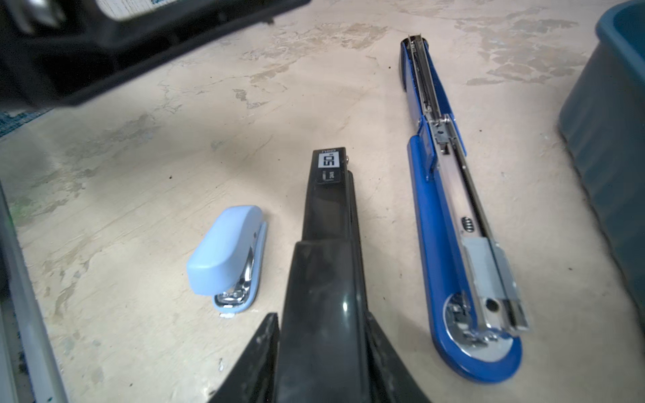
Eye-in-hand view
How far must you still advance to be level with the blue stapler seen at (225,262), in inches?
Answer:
1.2 in
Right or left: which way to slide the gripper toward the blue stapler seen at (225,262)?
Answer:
Left
